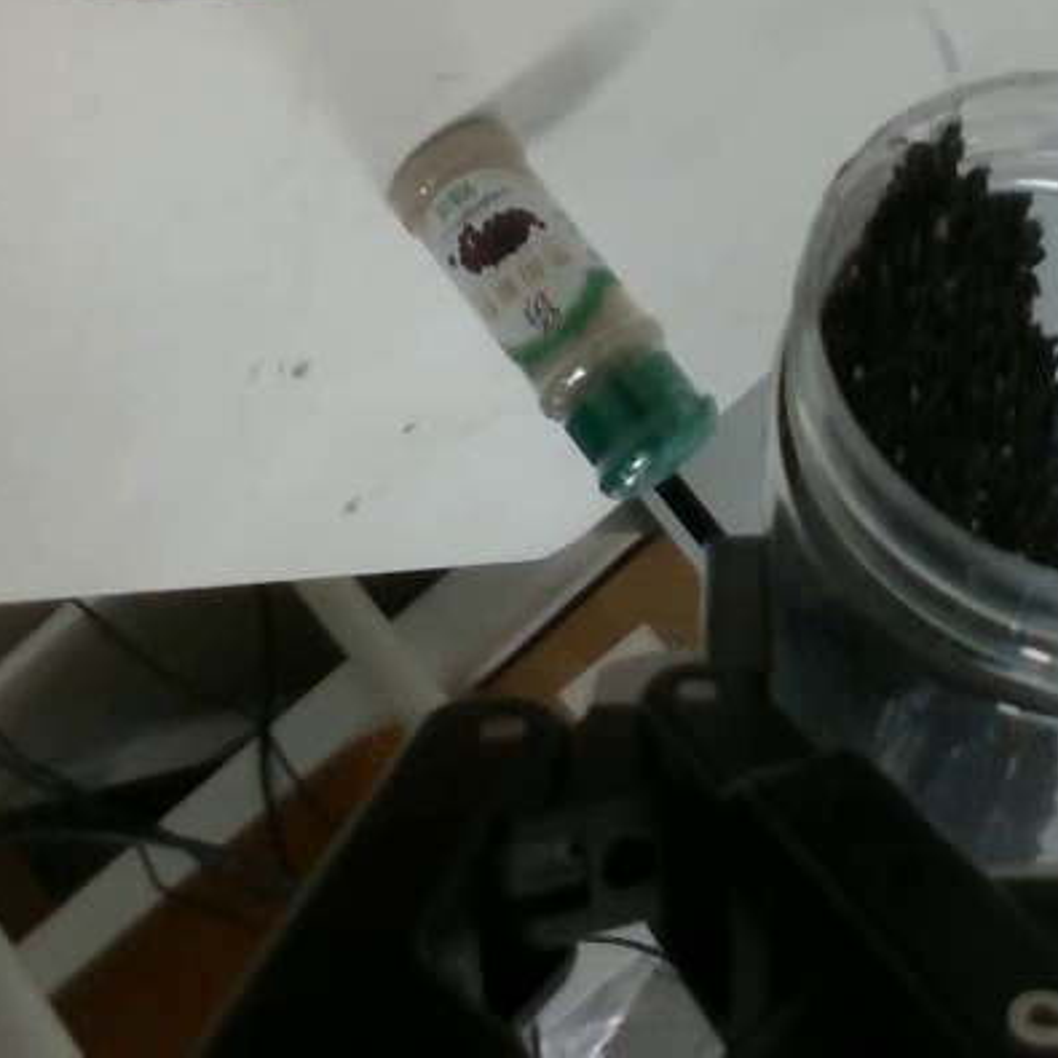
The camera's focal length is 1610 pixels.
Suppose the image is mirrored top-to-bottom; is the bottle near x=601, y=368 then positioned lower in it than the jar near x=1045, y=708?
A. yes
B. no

A

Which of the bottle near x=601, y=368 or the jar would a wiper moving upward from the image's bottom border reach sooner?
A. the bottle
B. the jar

B

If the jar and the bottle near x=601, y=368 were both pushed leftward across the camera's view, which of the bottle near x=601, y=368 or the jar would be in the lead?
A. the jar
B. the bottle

B

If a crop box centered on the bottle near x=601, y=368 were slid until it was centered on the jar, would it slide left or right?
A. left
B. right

B

